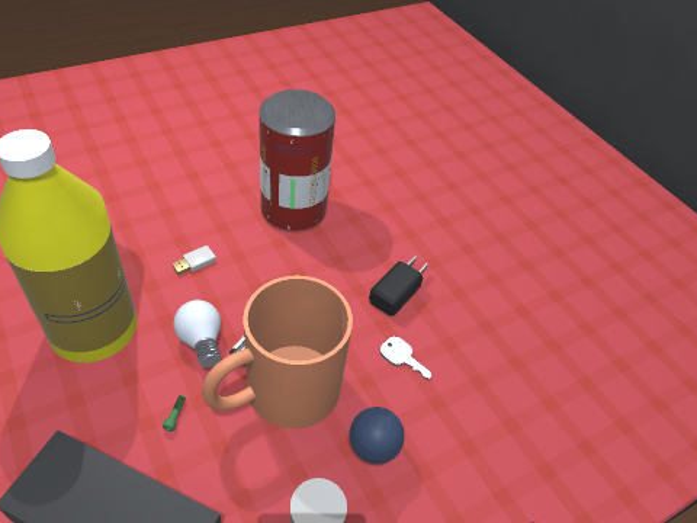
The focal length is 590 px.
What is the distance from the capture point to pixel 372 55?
81.4cm

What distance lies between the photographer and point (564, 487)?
1.432 feet

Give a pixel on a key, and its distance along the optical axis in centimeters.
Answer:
(401, 355), 49.4 centimeters

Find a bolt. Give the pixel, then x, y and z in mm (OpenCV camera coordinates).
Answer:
(173, 416), at (-129, 114, 434)

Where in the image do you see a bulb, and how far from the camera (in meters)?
(199,330), 0.458 meters

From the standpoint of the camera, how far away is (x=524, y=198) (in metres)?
0.647

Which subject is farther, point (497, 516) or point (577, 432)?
point (577, 432)

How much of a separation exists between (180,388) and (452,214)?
1.061 ft

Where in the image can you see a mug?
[291, 334]

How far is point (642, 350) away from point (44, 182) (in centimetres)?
49.2

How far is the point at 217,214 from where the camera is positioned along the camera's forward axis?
23.03 inches

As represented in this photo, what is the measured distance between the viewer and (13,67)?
1.742m

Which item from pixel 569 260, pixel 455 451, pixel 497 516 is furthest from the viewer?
pixel 569 260

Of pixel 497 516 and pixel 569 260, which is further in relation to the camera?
pixel 569 260

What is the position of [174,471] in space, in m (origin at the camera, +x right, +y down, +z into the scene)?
(-0.122, 0.148, 0.415)

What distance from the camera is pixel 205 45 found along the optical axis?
790 mm

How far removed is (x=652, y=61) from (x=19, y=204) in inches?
24.90

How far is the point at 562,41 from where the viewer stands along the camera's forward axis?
744 millimetres

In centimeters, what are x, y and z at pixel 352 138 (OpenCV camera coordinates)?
(0.4, -14.2, 68.7)

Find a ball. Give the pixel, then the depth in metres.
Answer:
[376,435], 0.408 metres

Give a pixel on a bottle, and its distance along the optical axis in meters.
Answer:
(61, 252), 0.372 meters

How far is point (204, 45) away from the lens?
0.790 m

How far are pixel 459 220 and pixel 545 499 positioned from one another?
11.17 inches
